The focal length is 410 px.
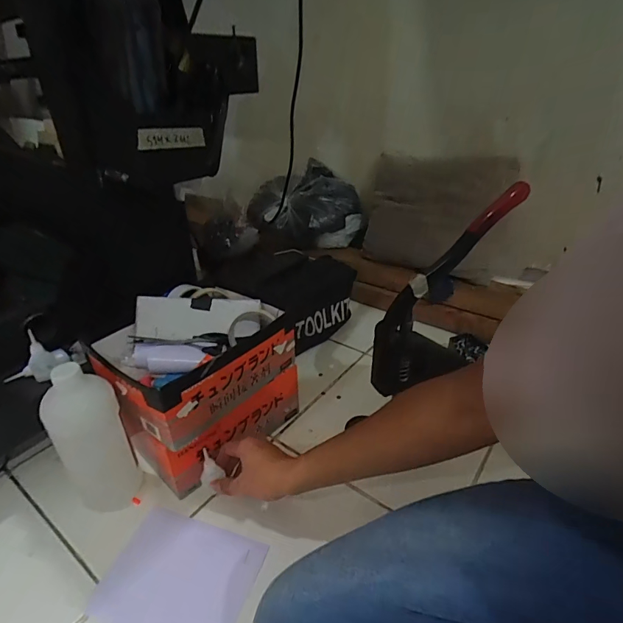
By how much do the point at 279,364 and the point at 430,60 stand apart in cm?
52.4

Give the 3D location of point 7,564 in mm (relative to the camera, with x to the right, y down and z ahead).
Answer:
(-390, 325, 525)

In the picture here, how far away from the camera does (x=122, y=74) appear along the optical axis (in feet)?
1.61

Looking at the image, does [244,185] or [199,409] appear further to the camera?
[244,185]

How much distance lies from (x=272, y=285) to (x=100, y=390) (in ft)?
1.49

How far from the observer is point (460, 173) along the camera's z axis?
0.93m

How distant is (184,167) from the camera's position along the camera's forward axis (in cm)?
57.3

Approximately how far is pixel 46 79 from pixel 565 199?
1032 mm

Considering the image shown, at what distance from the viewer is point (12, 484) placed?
62.8 centimetres

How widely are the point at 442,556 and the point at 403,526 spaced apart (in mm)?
48

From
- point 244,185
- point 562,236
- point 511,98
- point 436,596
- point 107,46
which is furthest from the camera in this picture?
point 244,185

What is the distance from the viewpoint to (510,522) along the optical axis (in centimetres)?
35.9

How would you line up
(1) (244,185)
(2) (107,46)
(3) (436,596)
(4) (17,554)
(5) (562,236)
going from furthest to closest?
1. (1) (244,185)
2. (5) (562,236)
3. (4) (17,554)
4. (2) (107,46)
5. (3) (436,596)

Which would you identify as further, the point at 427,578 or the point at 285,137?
the point at 285,137

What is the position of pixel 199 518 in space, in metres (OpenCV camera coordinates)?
(-0.158, 0.291, 0.574)

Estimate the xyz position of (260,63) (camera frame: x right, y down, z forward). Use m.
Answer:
(-0.108, -0.521, 0.861)

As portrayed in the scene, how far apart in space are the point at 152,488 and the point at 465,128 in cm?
98.0

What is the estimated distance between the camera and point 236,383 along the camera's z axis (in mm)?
596

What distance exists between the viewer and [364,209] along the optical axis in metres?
1.10

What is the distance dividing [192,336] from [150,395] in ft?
0.60

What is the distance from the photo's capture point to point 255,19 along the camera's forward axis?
0.74m

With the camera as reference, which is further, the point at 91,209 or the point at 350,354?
the point at 350,354

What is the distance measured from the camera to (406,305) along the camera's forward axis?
1.880 feet
